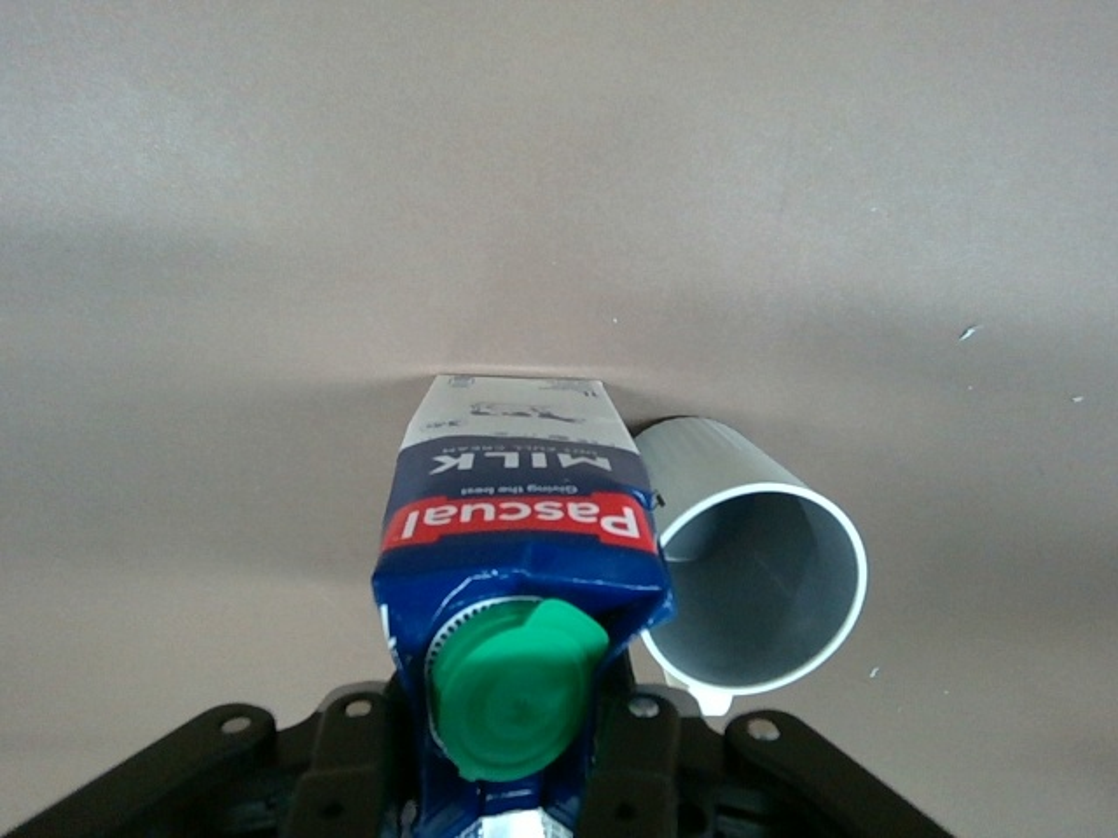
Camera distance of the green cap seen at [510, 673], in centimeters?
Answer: about 11.8 centimeters
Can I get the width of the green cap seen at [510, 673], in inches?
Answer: about 1.1 inches
